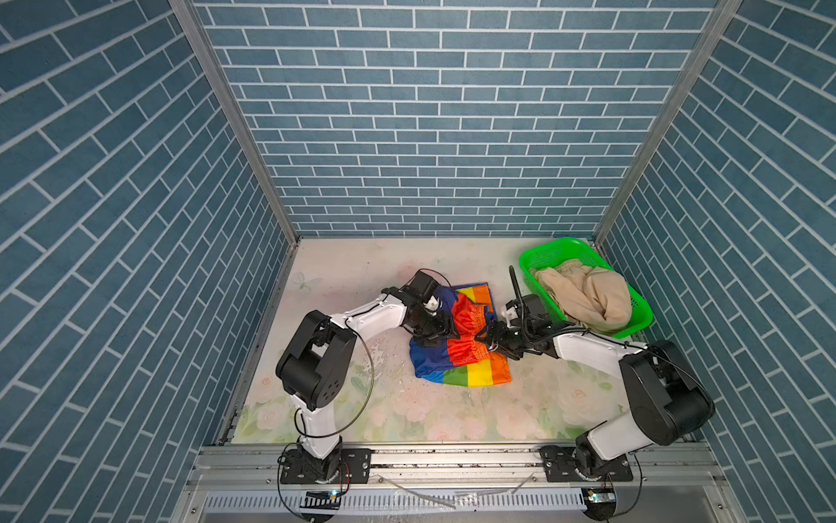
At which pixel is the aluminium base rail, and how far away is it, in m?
(706, 467), 0.769 m
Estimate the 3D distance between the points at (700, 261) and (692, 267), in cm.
3.3
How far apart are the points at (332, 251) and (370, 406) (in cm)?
61.5
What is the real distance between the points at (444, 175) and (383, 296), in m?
0.558
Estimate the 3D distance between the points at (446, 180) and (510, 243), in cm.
36.1
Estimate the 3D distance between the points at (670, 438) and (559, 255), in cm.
74.5
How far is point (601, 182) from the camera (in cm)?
109.0
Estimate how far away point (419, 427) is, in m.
0.811
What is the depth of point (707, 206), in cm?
78.8
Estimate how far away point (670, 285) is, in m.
0.902
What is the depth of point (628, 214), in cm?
110.3
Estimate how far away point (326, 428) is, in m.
0.604
